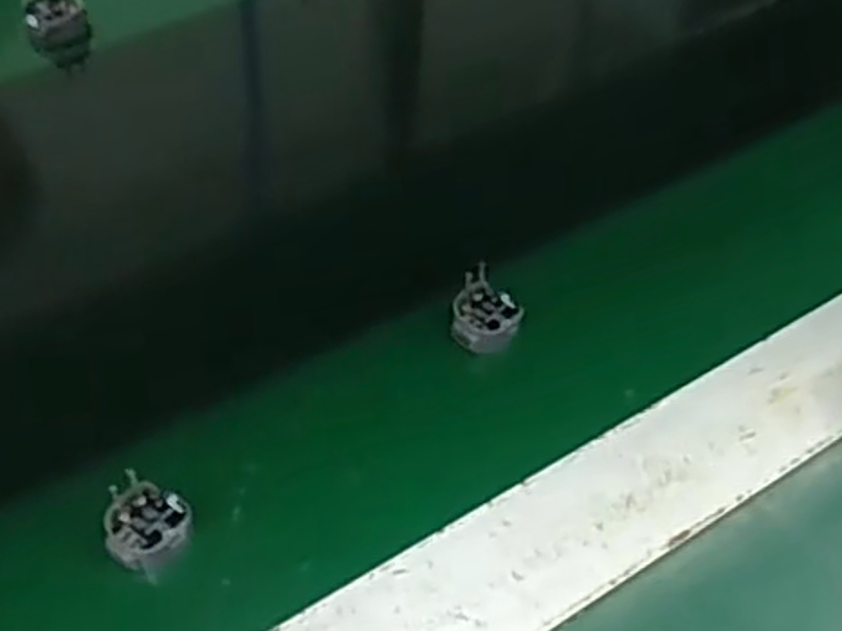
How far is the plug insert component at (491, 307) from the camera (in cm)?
43.2
